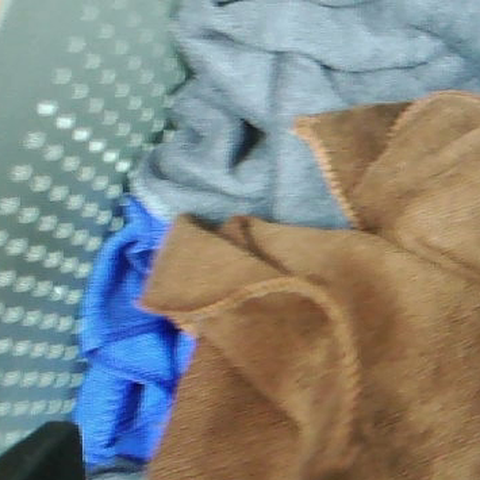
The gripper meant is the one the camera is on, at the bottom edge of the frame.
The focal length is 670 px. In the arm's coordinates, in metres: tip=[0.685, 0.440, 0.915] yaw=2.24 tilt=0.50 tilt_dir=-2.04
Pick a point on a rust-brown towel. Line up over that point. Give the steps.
Rust-brown towel: pixel (423, 338)
Where the gripper would land: (324, 438)
Gap right in the picture ≈ 0.025 m
Gap up in the picture ≈ 0.026 m
Picture right, in the arm's axes = (cos(yaw), sin(yaw)) = (cos(2.24), sin(2.24)) = (-0.620, 0.784)
Picture up, in the arm's axes = (-sin(yaw), cos(yaw)) = (-0.784, -0.620)
Move = gap right × picture right + gap up × picture up = 0.025 × (-0.620, 0.784) + 0.026 × (-0.784, -0.620) = (-0.036, 0.003) m
Goal = tip + move = (0.685, 0.440) + (-0.036, 0.003) = (0.649, 0.443) m
Distance to move = √((-0.036)² + 0.003²) = 0.036 m
Lined up before the move (within 0.02 m)? 0.036 ≥ 0.02, so no
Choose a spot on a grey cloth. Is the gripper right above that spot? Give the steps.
Grey cloth: pixel (396, 54)
Where the gripper would land: (324, 438)
Gap right in the picture ≈ 0.015 m
Gap up in the picture ≈ 0.140 m
Picture right, in the arm's axes = (cos(yaw), sin(yaw)) = (cos(2.24), sin(2.24)) = (-0.620, 0.784)
Picture up, in the arm's axes = (-sin(yaw), cos(yaw)) = (-0.784, -0.620)
Move = gap right × picture right + gap up × picture up = 0.015 × (-0.620, 0.784) + 0.140 × (-0.784, -0.620) = (-0.119, -0.075) m
Goal = tip + move = (0.685, 0.440) + (-0.119, -0.075) = (0.566, 0.365) m
Distance to move = √((-0.119)² + (-0.075)²) = 0.141 m
Lined up (within 0.02 m)? 0.141 ≥ 0.02, so no
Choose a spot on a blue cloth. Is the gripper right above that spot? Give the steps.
Blue cloth: pixel (118, 352)
Where the gripper would land: (324, 438)
Gap right in the picture ≈ -0.089 m
Gap up in the picture ≈ 0.021 m
Picture right, in the arm's axes = (cos(yaw), sin(yaw)) = (cos(2.24), sin(2.24)) = (-0.620, 0.784)
Picture up, in the arm's axes = (-sin(yaw), cos(yaw)) = (-0.784, -0.620)
Move = gap right × picture right + gap up × picture up = -0.089 × (-0.620, 0.784) + 0.021 × (-0.784, -0.620) = (0.039, -0.083) m
Goal = tip + move = (0.685, 0.440) + (0.039, -0.083) = (0.724, 0.357) m
Distance to move = √(0.039² + (-0.083)²) = 0.092 m
Lined up (within 0.02 m)? 0.092 ≥ 0.02, so no
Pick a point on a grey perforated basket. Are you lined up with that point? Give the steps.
Grey perforated basket: pixel (6, 269)
Where the gripper would land: (324, 438)
Gap right in the picture ≈ -0.097 m
Gap up in the picture ≈ 0.045 m
Picture right, in the arm's axes = (cos(yaw), sin(yaw)) = (cos(2.24), sin(2.24)) = (-0.620, 0.784)
Picture up, in the arm's axes = (-sin(yaw), cos(yaw)) = (-0.784, -0.620)
Move = gap right × picture right + gap up × picture up = -0.097 × (-0.620, 0.784) + 0.045 × (-0.784, -0.620) = (0.025, -0.104) m
Goal = tip + move = (0.685, 0.440) + (0.025, -0.104) = (0.710, 0.336) m
Distance to move = √(0.025² + (-0.104)²) = 0.107 m
Lined up (within 0.02 m)? 0.107 ≥ 0.02, so no
